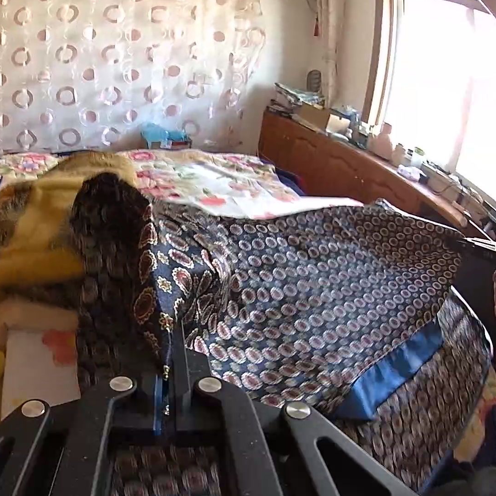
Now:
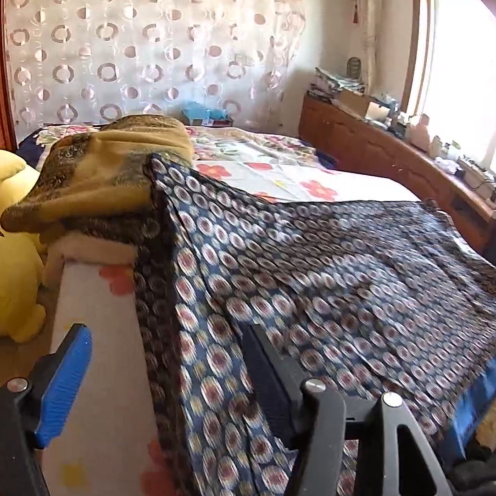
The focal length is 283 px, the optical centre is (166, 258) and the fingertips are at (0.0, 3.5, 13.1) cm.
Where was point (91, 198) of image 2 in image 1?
[27, 265]
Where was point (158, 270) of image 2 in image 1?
[101, 334]
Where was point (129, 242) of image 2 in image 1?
[69, 308]
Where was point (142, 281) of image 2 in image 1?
[85, 349]
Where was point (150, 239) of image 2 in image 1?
[89, 304]
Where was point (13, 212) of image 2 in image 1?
out of view
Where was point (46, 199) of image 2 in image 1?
out of view
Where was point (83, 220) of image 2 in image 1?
[21, 287]
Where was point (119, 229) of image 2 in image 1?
[59, 293]
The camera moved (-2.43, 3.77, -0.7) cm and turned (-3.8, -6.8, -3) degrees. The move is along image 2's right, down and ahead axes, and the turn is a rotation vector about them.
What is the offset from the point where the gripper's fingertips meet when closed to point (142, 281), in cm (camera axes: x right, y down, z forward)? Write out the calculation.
Same point in image 1: (85, 349)
Lens distortion: too large to triangulate
Depth ≈ 21.8 cm
Right of the camera = (x − centre x) × depth ÷ focal length = (142 − 166) × 21.8 ÷ 283 = -1.8 cm
Down from the camera = (y − centre y) × depth ÷ focal length = (281 − 258) × 21.8 ÷ 283 = 1.8 cm
From the fingertips = (right, down, depth) − fingertips = (-1.8, 1.8, 21.8) − (0.0, 3.5, 13.1) = (-1.8, -1.7, 8.7) cm
Between the fingers? no
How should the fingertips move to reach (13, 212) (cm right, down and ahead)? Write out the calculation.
Same point in image 1: out of view, so can't triangulate
Depth ≈ 25.2 cm
Right of the camera ≈ -15.4 cm
Down from the camera ≈ -4.6 cm
From the fingertips = (right, down, depth) − fingertips = (-15.4, -4.6, 25.2) − (0.0, 3.5, 13.1) = (-15.4, -8.1, 12.1) cm
Between the fingers? no
